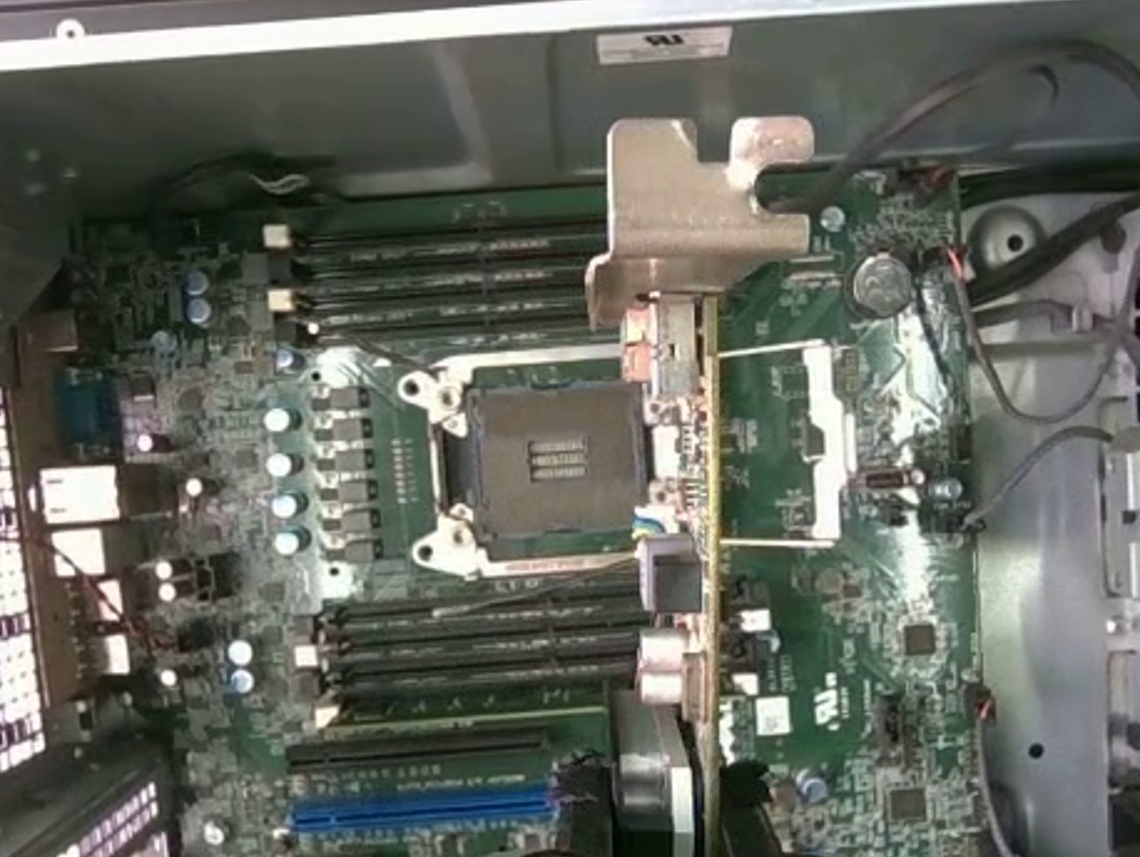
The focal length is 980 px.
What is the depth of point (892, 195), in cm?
33.2
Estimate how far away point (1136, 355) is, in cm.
33.6
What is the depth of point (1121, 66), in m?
0.233
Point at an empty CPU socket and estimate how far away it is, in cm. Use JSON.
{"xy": [536, 464], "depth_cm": 33.2}
